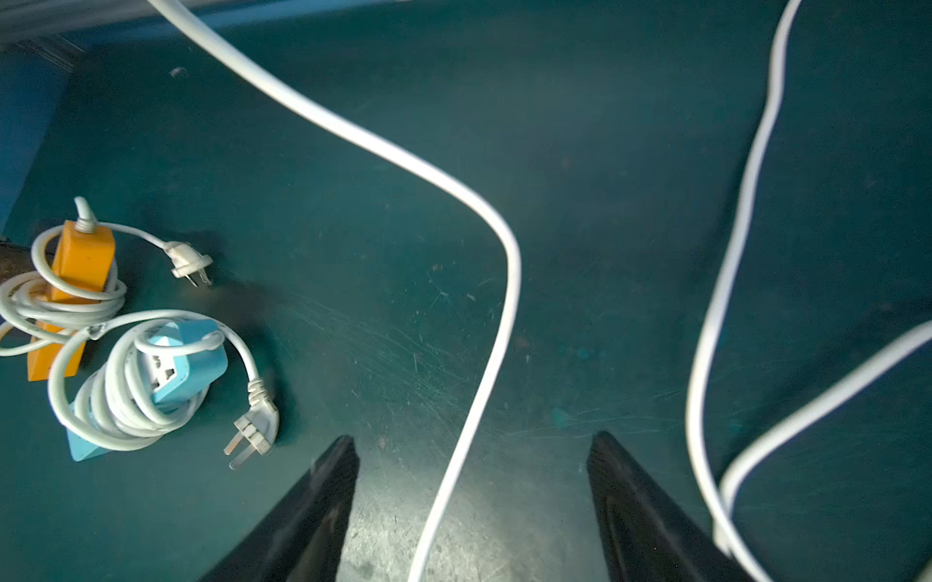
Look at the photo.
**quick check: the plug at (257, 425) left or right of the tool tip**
Left

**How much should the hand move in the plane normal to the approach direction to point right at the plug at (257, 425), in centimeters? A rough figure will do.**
18 centimeters to the left and 14 centimeters down

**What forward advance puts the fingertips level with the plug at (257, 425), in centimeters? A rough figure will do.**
Approximately 13 centimeters

